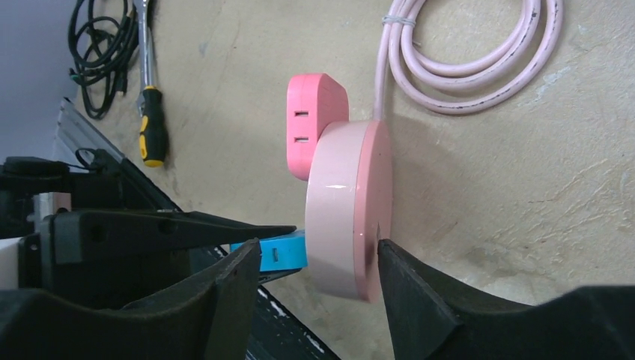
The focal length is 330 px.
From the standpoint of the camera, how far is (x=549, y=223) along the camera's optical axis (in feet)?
0.587

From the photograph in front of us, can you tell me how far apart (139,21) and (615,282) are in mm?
533

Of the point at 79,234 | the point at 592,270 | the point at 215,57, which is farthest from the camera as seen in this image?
the point at 215,57

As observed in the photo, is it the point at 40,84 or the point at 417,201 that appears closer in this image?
the point at 417,201

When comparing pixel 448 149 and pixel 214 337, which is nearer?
pixel 214 337

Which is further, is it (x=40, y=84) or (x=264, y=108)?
(x=40, y=84)

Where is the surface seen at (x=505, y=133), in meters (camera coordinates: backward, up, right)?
(-0.192, 0.030, 0.108)

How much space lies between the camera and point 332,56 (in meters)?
0.264

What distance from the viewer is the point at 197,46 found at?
1.215 ft

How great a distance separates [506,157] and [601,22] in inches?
3.20

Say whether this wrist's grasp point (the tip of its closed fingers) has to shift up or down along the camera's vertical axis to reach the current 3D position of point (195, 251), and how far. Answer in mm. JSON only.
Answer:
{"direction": "down", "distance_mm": 48}

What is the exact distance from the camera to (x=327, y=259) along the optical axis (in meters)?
0.146

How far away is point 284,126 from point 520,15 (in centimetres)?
18.8

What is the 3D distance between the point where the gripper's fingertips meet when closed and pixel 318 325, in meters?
0.148

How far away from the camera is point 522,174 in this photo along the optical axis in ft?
0.613

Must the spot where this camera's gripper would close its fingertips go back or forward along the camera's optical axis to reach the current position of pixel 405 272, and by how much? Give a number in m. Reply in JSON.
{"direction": "back", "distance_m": 0.051}

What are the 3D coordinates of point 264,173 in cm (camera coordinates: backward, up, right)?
(-30.4, 1.0, -5.5)

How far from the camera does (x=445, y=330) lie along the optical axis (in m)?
0.065

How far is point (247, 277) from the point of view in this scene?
116mm

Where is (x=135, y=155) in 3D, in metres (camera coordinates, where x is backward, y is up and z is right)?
(-0.445, 0.040, -0.259)

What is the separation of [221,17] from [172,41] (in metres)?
0.094

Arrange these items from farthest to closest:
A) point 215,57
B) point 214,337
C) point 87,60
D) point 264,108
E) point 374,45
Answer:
point 87,60 → point 215,57 → point 264,108 → point 374,45 → point 214,337

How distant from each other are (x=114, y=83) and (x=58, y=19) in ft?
0.652

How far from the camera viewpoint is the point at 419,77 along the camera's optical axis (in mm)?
220

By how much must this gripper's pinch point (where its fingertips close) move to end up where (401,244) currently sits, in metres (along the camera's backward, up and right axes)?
(-0.079, -0.015, 0.056)

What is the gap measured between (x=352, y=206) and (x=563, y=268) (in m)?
0.129

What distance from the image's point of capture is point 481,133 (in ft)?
0.655
